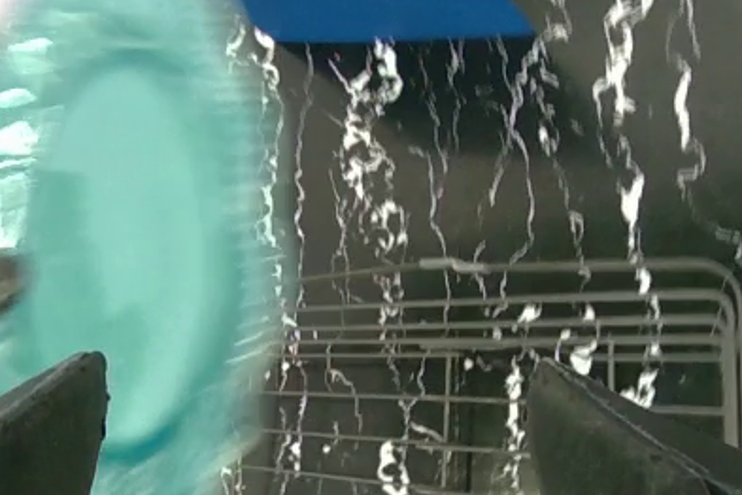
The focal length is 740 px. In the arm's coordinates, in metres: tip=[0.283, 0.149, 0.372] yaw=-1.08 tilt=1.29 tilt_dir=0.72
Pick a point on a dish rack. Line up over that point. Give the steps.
Dish rack: pixel (391, 450)
Spot straight below the gripper: (721, 472)
Error right in the picture ≈ -0.217 m
Error up in the picture ≈ 0.029 m
Picture right, in the arm's axes = (cos(yaw), sin(yaw)) = (cos(-1.08), sin(-1.08)) = (0.471, -0.882)
Picture up, in the arm's axes = (-sin(yaw), cos(yaw)) = (0.882, 0.471)
Move = error right · picture right + error up · picture up = -0.217 · (0.471, -0.882) + 0.029 · (0.882, 0.471) = (-0.077, 0.205) m
Target = tip + move = (0.283, 0.149) + (-0.077, 0.205) = (0.206, 0.354) m
Length of the move = √((-0.077)² + 0.205²) = 0.219 m
Lined up before moving (within 0.02 m)? 0.219 ≥ 0.02, so no
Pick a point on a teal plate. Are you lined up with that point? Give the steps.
Teal plate: pixel (110, 165)
Spot straight below the gripper: (721, 472)
Error right in the picture ≈ -0.102 m
Error up in the picture ≈ 0.090 m
Picture right, in the arm's axes = (cos(yaw), sin(yaw)) = (cos(-1.08), sin(-1.08)) = (0.471, -0.882)
Picture up, in the arm's axes = (-sin(yaw), cos(yaw)) = (0.882, 0.471)
Move = error right · picture right + error up · picture up = -0.102 · (0.471, -0.882) + 0.090 · (0.882, 0.471) = (0.031, 0.132) m
Target = tip + move = (0.283, 0.149) + (0.031, 0.132) = (0.314, 0.281) m
Length of the move = √(0.031² + 0.132²) = 0.136 m
Lined up (within 0.02 m)? 0.136 ≥ 0.02, so no
